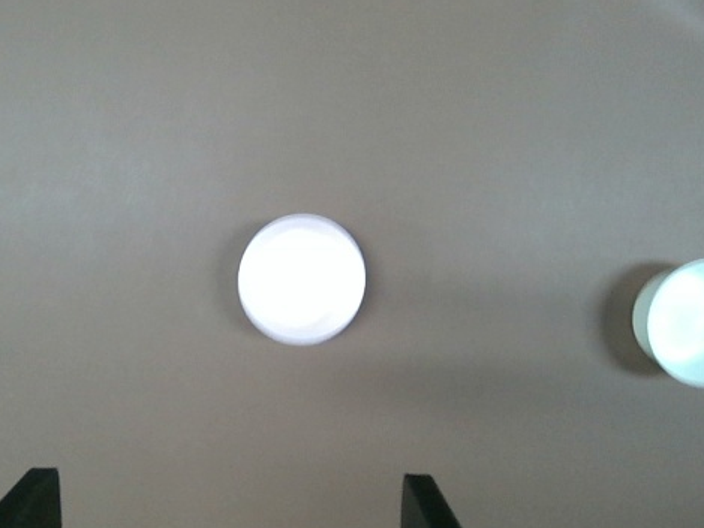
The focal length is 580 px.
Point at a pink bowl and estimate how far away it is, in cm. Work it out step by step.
Location: (301, 280)
Endpoints: (301, 214), (301, 344)
Apparent size = 344 - 214 = 130 px
True size ~ 12.6 cm
Depth = focal length * true size / apparent size = 580 * 12.6 / 130 = 56.2 cm
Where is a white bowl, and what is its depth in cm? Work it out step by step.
Location: (694, 325)
Endpoints: (686, 264), (686, 383)
Apparent size = 383 - 264 = 119 px
True size ~ 11.5 cm
Depth = focal length * true size / apparent size = 580 * 11.5 / 119 = 56.1 cm
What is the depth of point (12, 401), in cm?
60.7
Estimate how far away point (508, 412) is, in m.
0.598
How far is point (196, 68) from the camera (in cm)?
57.8
